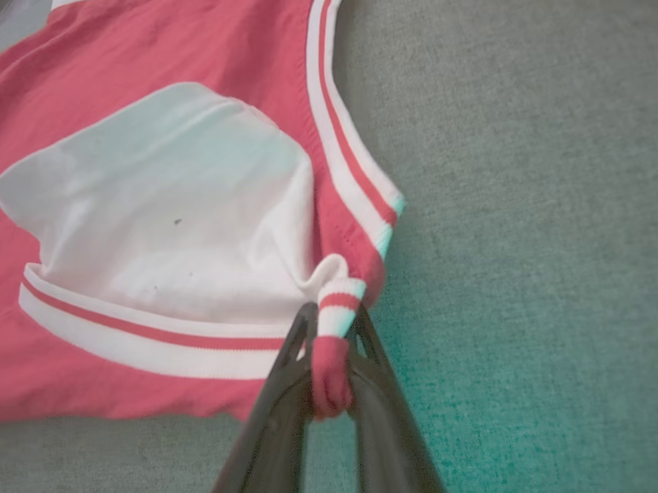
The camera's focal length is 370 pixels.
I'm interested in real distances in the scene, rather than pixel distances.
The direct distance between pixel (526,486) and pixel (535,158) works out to 0.106 m.
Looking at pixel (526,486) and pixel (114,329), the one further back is pixel (114,329).
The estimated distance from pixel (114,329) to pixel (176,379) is 0.033 m.
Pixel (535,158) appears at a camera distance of 0.129 m.
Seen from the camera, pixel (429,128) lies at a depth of 0.144 m.
